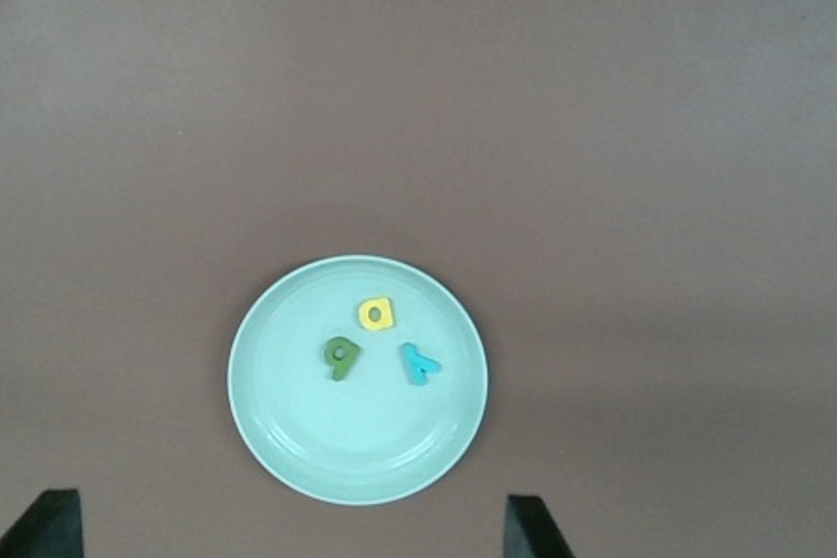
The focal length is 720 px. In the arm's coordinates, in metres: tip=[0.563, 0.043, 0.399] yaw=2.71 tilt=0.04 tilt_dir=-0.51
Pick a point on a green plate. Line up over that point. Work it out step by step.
Green plate: pixel (369, 436)
Going straight down, the gripper lands at: (348, 268)
Error right in the image ≈ 0.015 m
Error up in the image ≈ -0.136 m
Image right, in the arm's axes = (cos(yaw), sin(yaw)) = (cos(2.71), sin(2.71)) = (-0.908, 0.418)
Image up, in the arm's axes = (-sin(yaw), cos(yaw)) = (-0.418, -0.908)
Move = error right * image right + error up * image up = 0.015 * (-0.908, 0.418) + (-0.136) * (-0.418, -0.908) = (0.043, 0.130) m
Target = tip + move = (0.563, 0.043) + (0.043, 0.130) = (0.606, 0.173) m
Distance to move = sqrt(0.043^2 + 0.130^2) = 0.137 m
Already lined up (within 0.02 m)? 0.137 >= 0.02, so no
